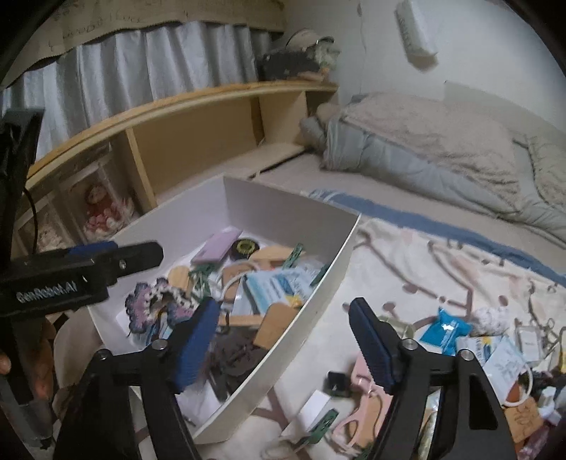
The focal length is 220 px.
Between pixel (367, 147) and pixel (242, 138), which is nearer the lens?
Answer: The nearer one is pixel (367, 147).
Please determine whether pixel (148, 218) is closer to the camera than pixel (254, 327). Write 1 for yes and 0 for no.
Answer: 0
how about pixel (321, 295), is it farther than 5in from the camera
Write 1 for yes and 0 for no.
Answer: 1
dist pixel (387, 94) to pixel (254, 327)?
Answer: My estimate is 38.1in.
